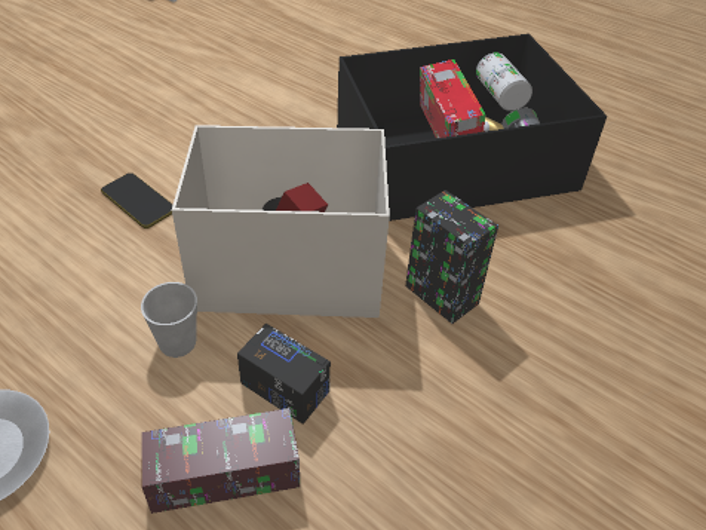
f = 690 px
Depth check: is the spot at (236,113) in front of the box @ (450,256) from the camera's point of view?
No.

From where this photo was taken, how far away is the cup @ (168,311) (centimetres)? Round it. Don't use digits.
One hundred four centimetres.

How far away does the spot at (282,355) sit from the point where this was shot (centimetres)? Round it. Don't use digits.
Ninety-five centimetres.

Measured from the camera, is the spot at (91,291) farther than the spot at (573,178)?
No.

